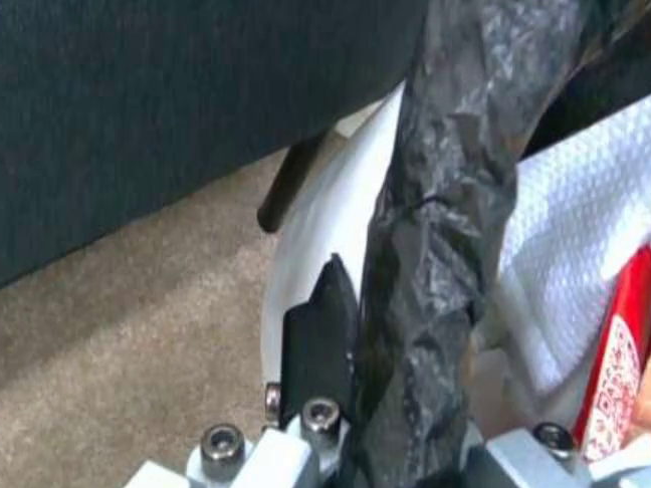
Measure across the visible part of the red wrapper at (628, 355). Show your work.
Real size ≈ 1.4 cm
Edge pixels: (598, 347), (646, 361)
Size in the image = √((646 - 598)² + (361 - 347)²) = 50 px
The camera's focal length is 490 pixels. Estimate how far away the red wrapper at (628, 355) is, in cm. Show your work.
Depth = focal length × real size / size in the image = 490 × 1.4 / 50 = 13.7 cm
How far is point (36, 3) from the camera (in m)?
0.13
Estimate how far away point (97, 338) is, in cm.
41.6
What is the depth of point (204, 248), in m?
0.47
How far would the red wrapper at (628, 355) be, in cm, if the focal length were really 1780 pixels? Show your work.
Depth = focal length × real size / size in the image = 1780 × 1.4 / 50 = 49.8 cm
